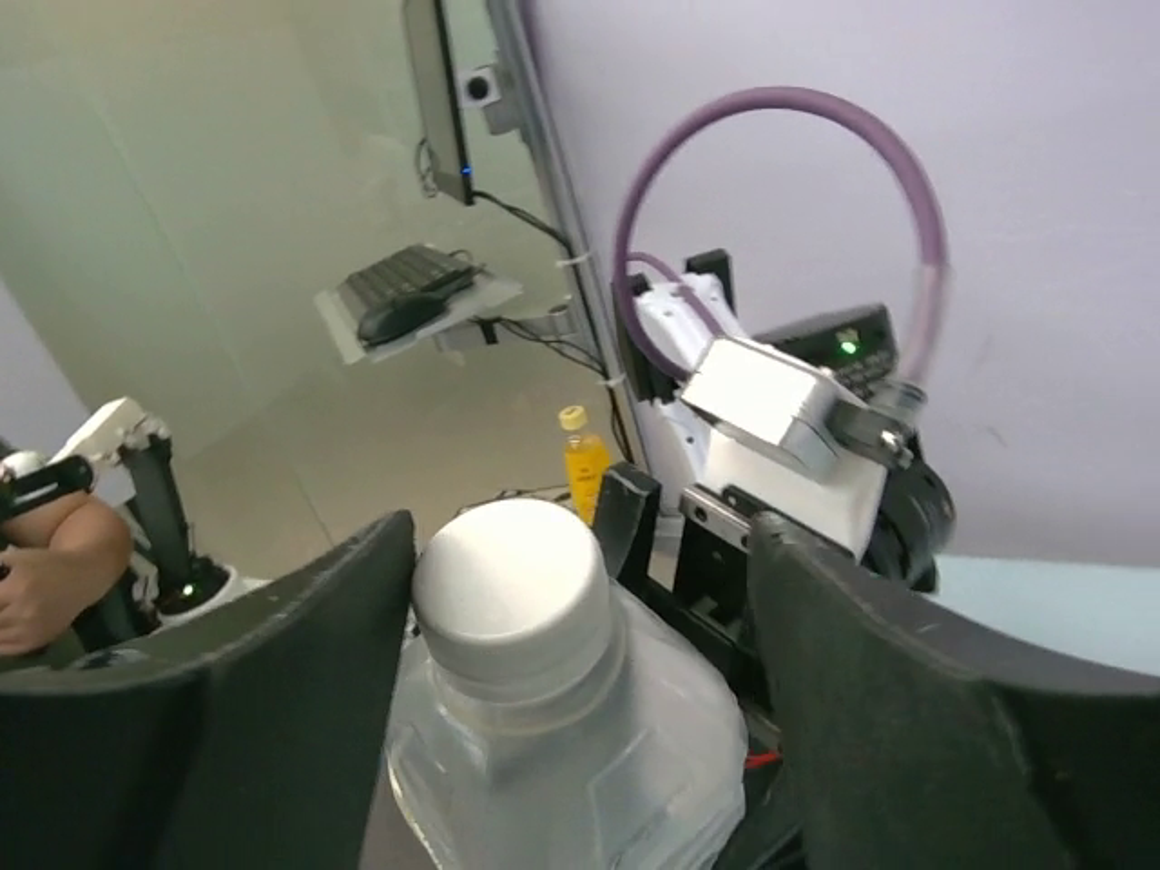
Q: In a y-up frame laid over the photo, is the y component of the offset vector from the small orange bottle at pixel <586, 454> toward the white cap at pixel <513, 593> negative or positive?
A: negative
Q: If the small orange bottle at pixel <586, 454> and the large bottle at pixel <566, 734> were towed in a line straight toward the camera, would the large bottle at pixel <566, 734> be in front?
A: yes
